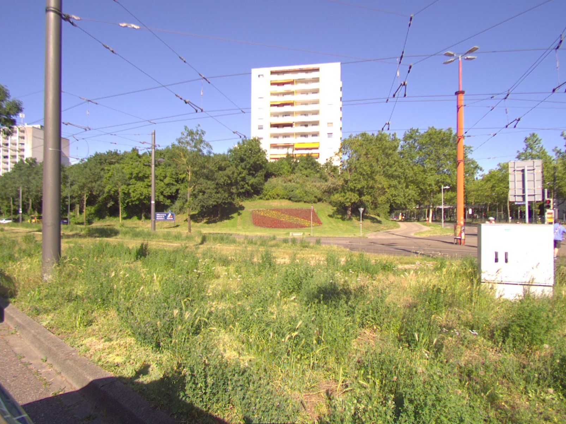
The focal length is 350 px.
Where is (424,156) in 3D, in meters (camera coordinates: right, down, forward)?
(29.18, -11.12, 73.89)

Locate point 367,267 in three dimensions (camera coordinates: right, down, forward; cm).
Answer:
(211, 135, 892)

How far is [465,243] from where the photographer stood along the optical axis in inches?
950

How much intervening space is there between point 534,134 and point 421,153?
20.7 metres

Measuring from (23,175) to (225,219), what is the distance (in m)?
30.1

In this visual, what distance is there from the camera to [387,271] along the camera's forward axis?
30.4 feet

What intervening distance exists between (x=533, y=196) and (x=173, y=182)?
1797 inches

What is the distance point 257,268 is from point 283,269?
74 cm

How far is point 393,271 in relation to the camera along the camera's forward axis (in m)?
9.58

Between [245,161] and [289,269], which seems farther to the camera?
[245,161]

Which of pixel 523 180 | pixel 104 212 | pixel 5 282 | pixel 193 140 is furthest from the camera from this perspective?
pixel 104 212

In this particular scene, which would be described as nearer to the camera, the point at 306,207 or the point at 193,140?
the point at 193,140

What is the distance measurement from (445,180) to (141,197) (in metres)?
55.0

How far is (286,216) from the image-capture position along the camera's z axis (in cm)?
4822

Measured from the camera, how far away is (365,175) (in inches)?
1758

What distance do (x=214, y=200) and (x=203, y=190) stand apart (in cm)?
188

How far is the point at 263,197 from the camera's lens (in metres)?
54.3

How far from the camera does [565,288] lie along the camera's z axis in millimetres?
6296

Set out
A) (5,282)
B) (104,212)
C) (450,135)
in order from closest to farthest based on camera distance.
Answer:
(5,282) → (104,212) → (450,135)

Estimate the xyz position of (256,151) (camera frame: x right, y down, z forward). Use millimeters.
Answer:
(-3957, -8747, 52147)

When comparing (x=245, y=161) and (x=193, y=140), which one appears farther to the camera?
(x=245, y=161)

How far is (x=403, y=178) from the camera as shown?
70487mm

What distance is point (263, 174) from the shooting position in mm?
53623
